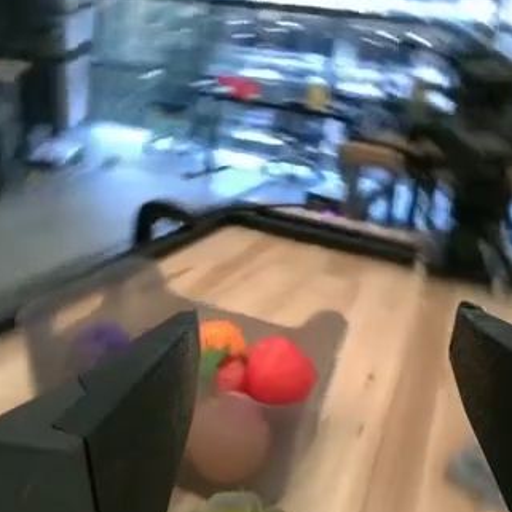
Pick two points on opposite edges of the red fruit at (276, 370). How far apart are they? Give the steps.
True size ~ 4.6 cm
Opposite edges: (248, 370), (315, 370)
Size in pixels = 315 - 248 = 67 px
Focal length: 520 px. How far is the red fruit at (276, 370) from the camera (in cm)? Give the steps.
Depth = focal length * true size / size in pixels = 520 * 4.6 / 67 = 35.7 cm
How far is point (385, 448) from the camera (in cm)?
37.3
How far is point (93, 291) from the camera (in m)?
0.400
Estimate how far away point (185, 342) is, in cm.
9.4
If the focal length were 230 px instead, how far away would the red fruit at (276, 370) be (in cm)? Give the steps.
Depth = focal length * true size / size in pixels = 230 * 4.6 / 67 = 15.8 cm
